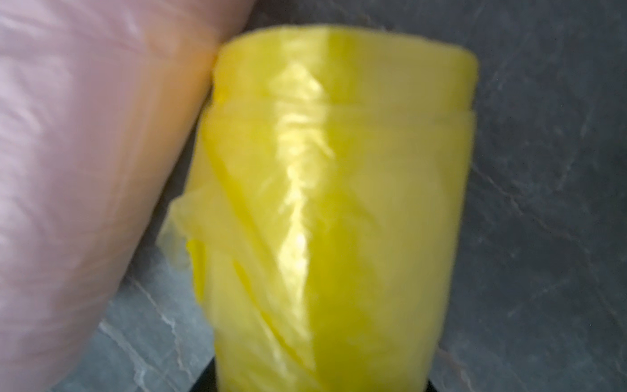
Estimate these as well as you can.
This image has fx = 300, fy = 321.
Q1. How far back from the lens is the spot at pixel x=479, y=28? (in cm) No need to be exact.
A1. 8 centimetres

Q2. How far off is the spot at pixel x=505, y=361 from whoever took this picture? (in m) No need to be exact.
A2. 0.11 metres

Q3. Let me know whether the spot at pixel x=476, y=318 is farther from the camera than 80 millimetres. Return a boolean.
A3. true

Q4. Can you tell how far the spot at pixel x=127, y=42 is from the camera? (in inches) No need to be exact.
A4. 2 inches

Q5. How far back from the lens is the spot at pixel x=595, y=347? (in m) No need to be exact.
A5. 0.10 metres

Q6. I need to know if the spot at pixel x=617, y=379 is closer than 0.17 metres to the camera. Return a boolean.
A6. true

